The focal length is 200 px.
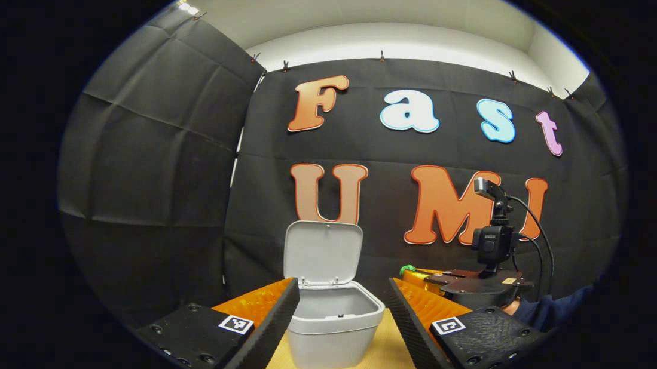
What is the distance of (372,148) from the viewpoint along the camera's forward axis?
0.761m

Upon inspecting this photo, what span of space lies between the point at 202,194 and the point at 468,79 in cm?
143.2

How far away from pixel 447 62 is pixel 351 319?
4.492ft

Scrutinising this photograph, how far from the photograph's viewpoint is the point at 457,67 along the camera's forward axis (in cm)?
67.3

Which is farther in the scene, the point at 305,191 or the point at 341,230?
the point at 305,191

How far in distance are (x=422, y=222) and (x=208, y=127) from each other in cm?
101.9

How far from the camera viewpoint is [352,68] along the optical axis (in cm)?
88.6

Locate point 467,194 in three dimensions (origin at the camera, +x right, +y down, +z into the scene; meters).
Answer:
(0.521, 0.042, 0.585)

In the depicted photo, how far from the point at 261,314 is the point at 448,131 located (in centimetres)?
86.5

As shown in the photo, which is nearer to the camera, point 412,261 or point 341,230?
point 341,230

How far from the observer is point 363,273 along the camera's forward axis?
0.722 metres

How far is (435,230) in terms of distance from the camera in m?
0.628

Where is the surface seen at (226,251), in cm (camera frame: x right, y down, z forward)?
(-52.2, 37.7, 81.3)

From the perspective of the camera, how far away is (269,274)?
2.666 feet

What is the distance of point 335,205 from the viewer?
2.551 ft

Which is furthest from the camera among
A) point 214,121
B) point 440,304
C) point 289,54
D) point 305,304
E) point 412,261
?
point 289,54

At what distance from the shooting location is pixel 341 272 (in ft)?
1.693
